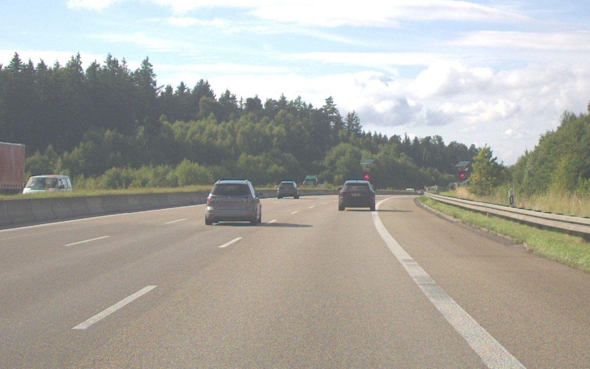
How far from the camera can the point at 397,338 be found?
13.7m

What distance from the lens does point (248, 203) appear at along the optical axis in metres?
47.1

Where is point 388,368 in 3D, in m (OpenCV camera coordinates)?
(0.76, 1.47, 11.54)

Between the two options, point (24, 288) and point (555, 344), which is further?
point (24, 288)

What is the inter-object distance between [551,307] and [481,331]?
312cm

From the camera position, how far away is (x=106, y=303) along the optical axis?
1731 cm

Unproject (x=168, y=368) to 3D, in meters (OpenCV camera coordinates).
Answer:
(-1.01, 1.46, 11.48)

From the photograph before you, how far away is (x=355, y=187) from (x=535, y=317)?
58.9 meters

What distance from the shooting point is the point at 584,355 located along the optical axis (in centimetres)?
1219

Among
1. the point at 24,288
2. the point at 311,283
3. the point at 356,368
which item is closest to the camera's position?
the point at 356,368

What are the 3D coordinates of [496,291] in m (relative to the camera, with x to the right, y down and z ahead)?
(2.75, 1.44, 19.53)

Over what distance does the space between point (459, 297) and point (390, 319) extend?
3.28 meters

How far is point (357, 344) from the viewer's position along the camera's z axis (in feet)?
43.4

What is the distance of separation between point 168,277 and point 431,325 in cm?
768

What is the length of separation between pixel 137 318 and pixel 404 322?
9.38 ft

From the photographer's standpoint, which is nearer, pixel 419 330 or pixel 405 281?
pixel 419 330

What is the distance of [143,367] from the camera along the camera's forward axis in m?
11.6

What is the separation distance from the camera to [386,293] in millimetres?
19093

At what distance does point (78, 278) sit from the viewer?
70.6 ft

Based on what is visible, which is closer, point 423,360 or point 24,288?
point 423,360

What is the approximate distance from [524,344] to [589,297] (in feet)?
18.4

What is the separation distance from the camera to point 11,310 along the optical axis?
54.0 ft

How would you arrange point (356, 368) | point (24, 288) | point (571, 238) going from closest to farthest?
point (356, 368) < point (24, 288) < point (571, 238)
